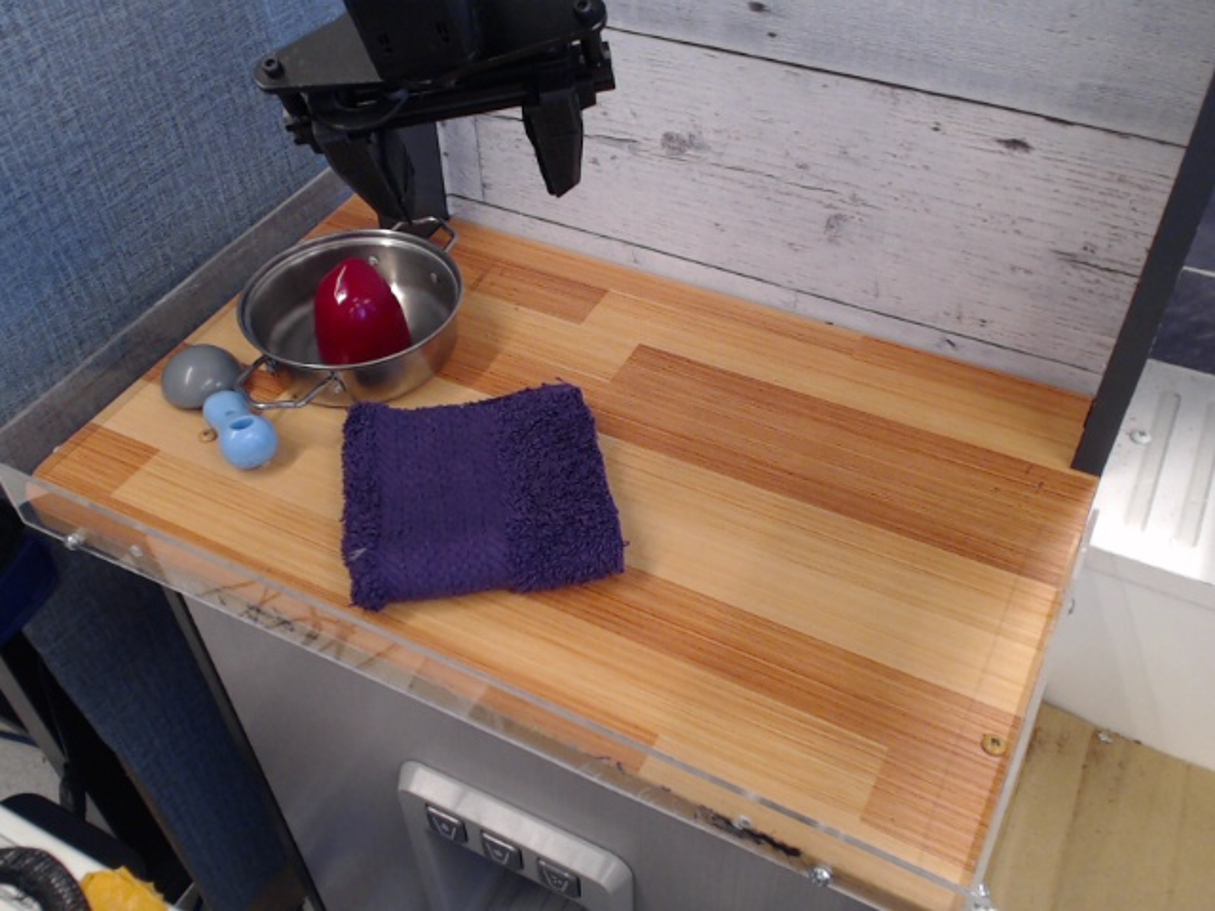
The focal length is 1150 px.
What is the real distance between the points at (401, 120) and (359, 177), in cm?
2.3
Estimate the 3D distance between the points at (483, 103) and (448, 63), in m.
0.03
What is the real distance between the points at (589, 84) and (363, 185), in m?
0.08
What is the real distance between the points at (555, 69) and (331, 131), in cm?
7.0
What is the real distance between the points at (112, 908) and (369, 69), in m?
0.23
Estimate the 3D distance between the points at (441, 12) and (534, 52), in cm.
3.2
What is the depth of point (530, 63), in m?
0.35
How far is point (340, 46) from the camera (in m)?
0.34
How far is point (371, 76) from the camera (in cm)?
33.4
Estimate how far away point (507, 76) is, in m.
0.35
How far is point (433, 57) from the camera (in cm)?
32.4
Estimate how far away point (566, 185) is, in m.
0.38
